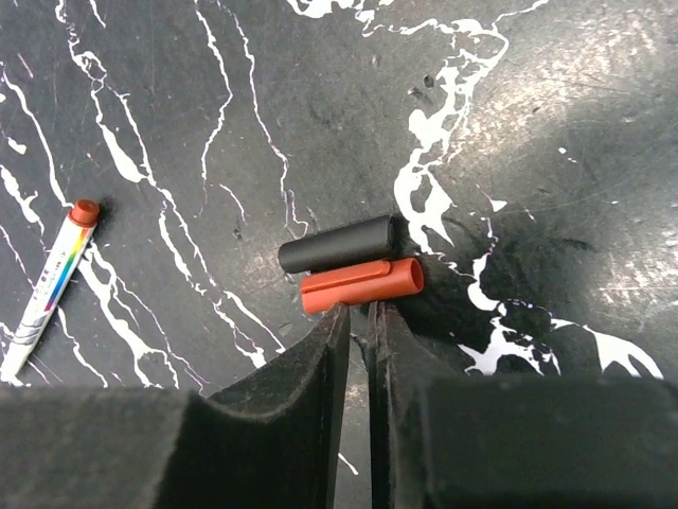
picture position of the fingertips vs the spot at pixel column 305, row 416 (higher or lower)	higher
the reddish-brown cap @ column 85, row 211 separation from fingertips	12cm
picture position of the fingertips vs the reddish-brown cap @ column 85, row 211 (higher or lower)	lower
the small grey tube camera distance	14cm
